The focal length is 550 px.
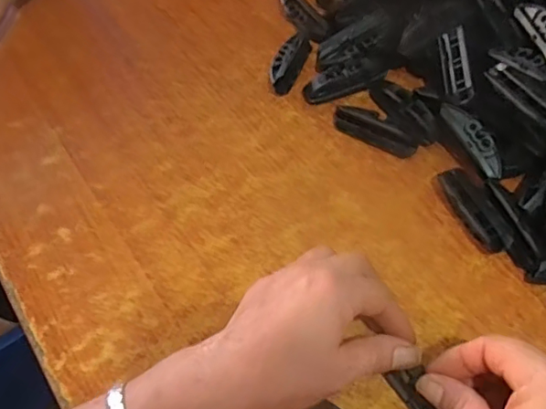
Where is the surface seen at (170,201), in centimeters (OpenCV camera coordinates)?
(-8.1, -0.3, 43.3)

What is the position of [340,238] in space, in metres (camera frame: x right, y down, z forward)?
(0.050, 0.026, 0.413)

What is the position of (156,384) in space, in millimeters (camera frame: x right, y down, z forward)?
(-61, 94, 285)

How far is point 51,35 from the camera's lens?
21.51 inches

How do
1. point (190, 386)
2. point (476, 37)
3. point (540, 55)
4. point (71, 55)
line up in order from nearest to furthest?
1. point (190, 386)
2. point (540, 55)
3. point (476, 37)
4. point (71, 55)

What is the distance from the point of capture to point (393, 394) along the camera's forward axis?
360 millimetres

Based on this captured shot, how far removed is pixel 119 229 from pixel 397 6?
30.9cm

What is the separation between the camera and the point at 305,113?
0.479 m

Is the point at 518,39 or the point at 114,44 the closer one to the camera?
the point at 518,39

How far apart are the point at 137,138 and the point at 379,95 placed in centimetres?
20.9

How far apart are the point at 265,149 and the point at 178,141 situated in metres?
0.075

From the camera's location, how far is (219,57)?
517mm

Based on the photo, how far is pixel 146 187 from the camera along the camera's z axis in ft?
1.439

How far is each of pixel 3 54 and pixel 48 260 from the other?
24.5 centimetres

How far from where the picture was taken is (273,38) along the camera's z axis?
52.3 cm

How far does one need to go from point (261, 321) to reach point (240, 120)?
0.717 feet

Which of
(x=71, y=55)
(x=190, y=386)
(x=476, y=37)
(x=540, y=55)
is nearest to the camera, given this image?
(x=190, y=386)

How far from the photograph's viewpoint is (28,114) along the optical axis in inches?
18.95

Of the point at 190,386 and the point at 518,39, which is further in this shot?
the point at 518,39

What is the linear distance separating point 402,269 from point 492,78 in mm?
163

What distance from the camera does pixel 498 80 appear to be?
0.424 meters

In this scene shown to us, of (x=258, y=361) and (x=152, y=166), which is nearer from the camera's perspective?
(x=258, y=361)

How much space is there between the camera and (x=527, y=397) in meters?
0.272
